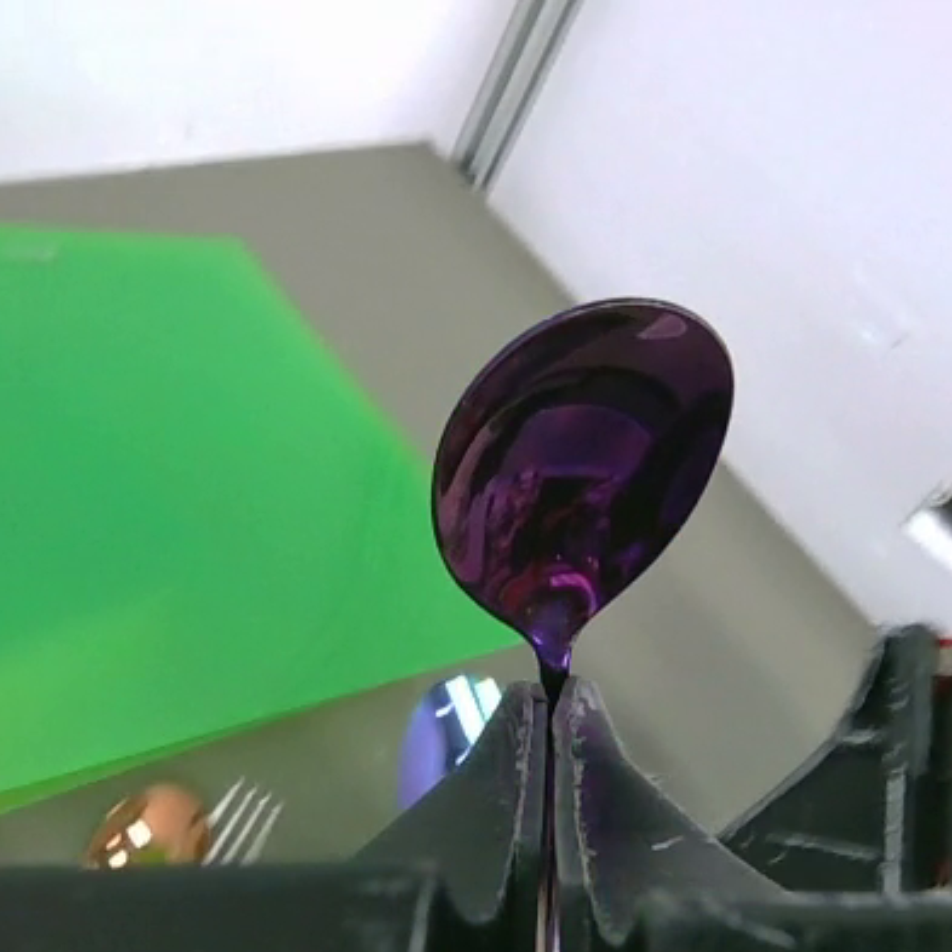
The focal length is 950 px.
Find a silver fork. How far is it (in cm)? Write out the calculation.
Position in the image: (245, 817)
Edge pixels: (209, 814), (266, 842)
Span in the image = √((266 − 209)² + (842 − 814)²) = 64 px
Actual span ≈ 2.5 cm
Depth = focal length × actual span / span in the image = 950 × 2.5 / 64 = 37.1 cm
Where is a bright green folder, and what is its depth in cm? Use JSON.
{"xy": [88, 514], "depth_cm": 34.3}
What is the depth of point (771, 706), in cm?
55.3
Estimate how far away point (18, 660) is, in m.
0.28
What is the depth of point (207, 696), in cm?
30.1
